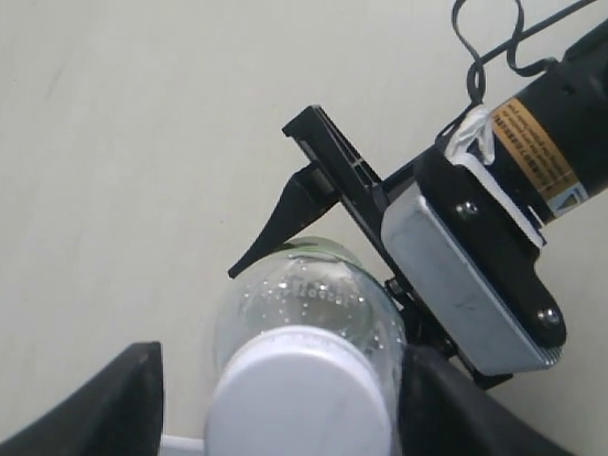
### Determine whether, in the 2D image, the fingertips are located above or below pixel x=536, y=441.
above

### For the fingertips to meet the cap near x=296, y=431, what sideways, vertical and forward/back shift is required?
right by 0 cm, down by 1 cm and back by 0 cm

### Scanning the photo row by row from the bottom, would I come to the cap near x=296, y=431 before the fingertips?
yes

